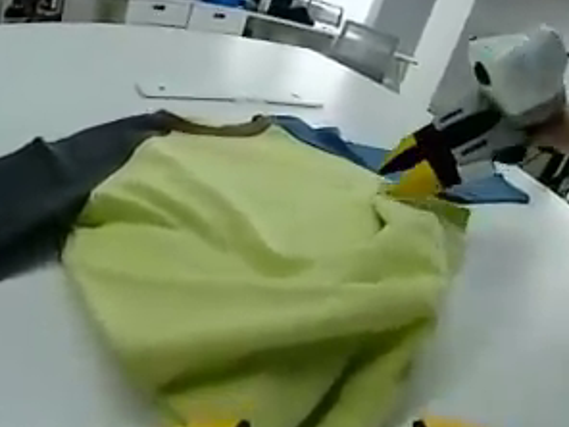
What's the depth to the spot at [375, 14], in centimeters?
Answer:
422.0 centimeters.
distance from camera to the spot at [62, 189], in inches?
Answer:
9.9 inches.
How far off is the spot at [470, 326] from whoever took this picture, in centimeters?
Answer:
25.6 centimeters.
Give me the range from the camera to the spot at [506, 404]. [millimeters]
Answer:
196 millimeters.
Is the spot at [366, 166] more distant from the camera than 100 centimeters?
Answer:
No.
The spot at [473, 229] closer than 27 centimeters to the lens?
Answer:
No.
